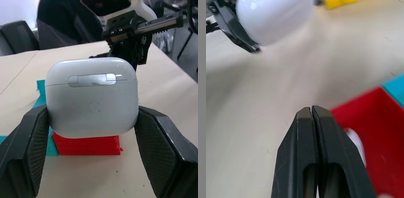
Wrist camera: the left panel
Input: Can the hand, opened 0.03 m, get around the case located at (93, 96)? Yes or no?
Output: no
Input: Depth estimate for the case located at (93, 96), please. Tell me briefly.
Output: The camera is separated from the case located at (93, 96) by 8.6 cm.
